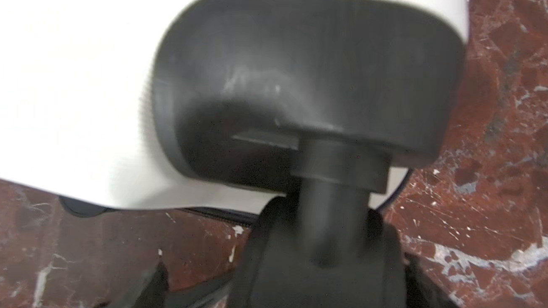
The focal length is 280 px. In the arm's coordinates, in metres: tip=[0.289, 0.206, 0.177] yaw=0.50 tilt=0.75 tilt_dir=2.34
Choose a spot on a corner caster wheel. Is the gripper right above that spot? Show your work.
Corner caster wheel: pixel (321, 298)
Where the gripper would land: (274, 279)
Offset right in the picture ~ 0.018 m
Offset up in the picture ~ 0.004 m
Picture right, in the arm's axes = (cos(yaw), sin(yaw)) = (cos(0.50), sin(0.50)) = (0.878, 0.479)
Picture up, in the arm's axes = (-sin(yaw), cos(yaw)) = (-0.479, 0.878)
Move = offset right * picture right + offset up * picture up = 0.018 * (0.878, 0.479) + 0.004 * (-0.479, 0.878) = (0.014, 0.012) m
Target = tip + move = (0.289, 0.206) + (0.014, 0.012) = (0.303, 0.218) m
Length of the move = sqrt(0.014**2 + 0.012**2) = 0.018 m
Lined up (within 0.02 m)? 0.018 < 0.02, so yes
